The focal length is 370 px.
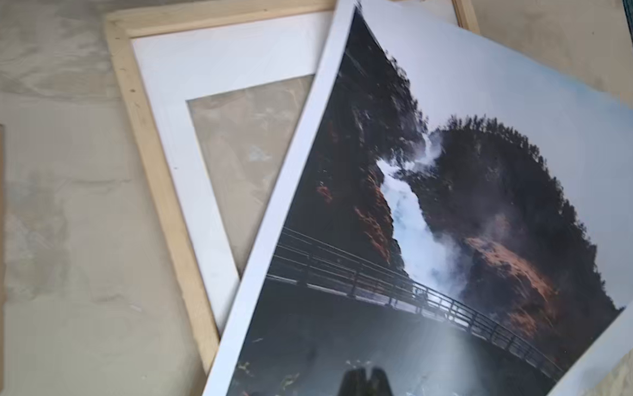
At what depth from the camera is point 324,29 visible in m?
0.339

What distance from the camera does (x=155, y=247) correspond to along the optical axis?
30.1 centimetres

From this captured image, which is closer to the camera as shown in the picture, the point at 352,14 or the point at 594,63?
the point at 352,14

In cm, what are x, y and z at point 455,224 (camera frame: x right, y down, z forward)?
(12.5, 2.1, 31.2)

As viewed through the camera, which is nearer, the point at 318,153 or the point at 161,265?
the point at 161,265

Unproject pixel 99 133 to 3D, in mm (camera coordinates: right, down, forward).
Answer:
(-159, -46, 295)

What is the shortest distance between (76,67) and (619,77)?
608 millimetres

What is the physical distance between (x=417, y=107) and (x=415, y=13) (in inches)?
3.54

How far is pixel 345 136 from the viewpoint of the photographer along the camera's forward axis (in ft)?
1.091

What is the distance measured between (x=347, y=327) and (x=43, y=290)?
0.730ft

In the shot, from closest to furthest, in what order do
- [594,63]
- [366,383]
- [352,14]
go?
[366,383]
[352,14]
[594,63]

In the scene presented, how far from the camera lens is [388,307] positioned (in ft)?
1.066

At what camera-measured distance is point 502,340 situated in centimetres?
30.1

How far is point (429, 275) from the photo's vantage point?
0.320m

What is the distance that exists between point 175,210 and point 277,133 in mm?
99

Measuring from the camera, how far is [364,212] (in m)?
0.329

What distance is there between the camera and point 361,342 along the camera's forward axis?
32.4cm

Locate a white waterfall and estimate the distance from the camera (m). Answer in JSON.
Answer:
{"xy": [416, 231], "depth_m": 0.324}
